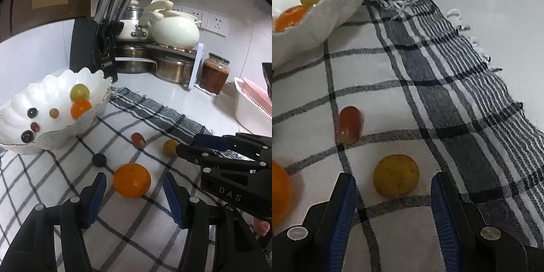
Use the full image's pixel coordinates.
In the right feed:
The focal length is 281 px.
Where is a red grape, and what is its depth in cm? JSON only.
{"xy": [349, 130], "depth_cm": 19.1}
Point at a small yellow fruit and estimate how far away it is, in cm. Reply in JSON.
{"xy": [396, 175], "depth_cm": 15.5}
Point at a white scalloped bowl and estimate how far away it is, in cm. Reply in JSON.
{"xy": [317, 29], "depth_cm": 22.0}
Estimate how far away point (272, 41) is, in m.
0.195
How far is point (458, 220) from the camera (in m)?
0.085
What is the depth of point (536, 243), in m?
0.133
